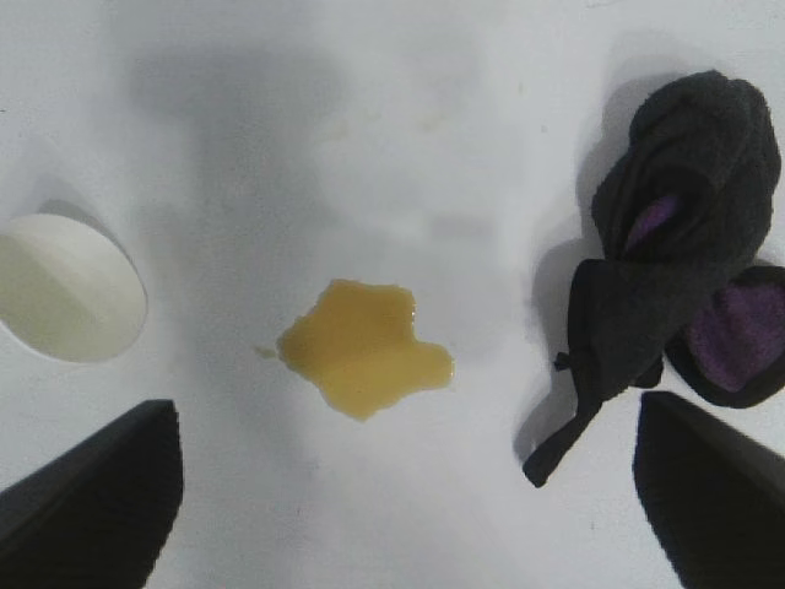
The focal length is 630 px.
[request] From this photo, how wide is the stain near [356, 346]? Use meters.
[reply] 0.059 m.
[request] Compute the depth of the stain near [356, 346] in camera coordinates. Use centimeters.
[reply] 27.6 cm.
